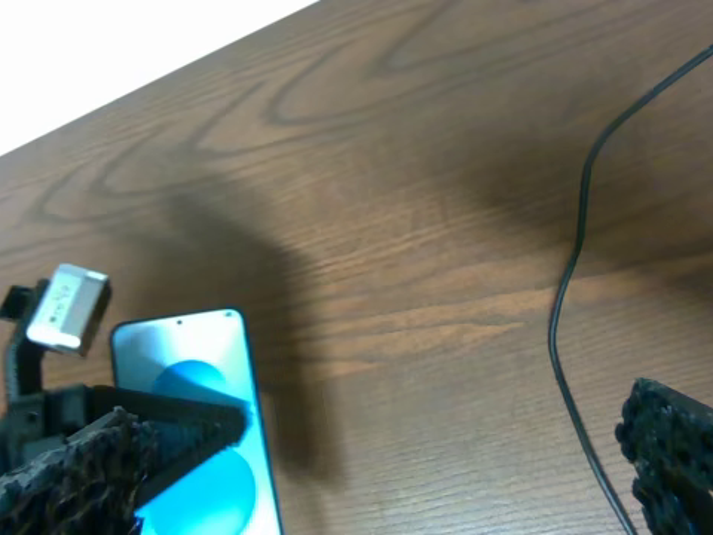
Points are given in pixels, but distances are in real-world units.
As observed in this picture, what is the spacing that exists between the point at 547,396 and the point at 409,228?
0.503 ft

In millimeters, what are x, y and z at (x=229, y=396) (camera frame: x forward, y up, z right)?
(278, -74, -73)

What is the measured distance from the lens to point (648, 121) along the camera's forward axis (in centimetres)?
33.1

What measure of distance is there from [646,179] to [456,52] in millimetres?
182

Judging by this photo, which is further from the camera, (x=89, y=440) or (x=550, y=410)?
(x=550, y=410)

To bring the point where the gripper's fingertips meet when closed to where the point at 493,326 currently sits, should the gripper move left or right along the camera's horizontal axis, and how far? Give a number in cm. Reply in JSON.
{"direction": "right", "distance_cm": 9.3}

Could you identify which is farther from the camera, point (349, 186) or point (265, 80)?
point (265, 80)

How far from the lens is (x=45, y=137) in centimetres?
55.7

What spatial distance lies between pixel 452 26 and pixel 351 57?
92 mm

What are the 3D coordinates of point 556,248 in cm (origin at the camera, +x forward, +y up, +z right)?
(32.9, 1.3, 13.8)

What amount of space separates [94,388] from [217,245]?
208 mm

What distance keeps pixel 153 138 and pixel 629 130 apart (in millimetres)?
432

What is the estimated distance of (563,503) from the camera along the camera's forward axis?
287 millimetres

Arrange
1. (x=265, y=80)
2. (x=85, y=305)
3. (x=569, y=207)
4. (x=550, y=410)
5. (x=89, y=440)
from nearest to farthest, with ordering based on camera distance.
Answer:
(x=89, y=440) < (x=85, y=305) < (x=550, y=410) < (x=569, y=207) < (x=265, y=80)

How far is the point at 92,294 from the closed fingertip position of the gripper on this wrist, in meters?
0.21

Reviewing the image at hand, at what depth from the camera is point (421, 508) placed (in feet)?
1.03

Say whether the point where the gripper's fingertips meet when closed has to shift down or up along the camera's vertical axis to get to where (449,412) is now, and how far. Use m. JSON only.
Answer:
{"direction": "down", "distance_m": 0.063}

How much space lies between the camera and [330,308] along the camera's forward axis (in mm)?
375

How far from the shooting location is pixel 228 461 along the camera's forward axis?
0.900 feet

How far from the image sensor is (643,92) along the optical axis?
33.8cm

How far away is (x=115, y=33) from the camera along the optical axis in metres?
0.46

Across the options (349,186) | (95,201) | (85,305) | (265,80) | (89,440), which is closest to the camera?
(89,440)

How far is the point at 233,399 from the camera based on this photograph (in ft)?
0.91

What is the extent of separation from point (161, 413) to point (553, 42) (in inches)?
14.95

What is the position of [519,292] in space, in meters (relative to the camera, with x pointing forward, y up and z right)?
(0.330, -0.017, 0.112)

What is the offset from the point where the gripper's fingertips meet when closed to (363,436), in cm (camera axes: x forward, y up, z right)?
(24.4, -8.4, 0.4)

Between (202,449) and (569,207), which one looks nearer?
(202,449)
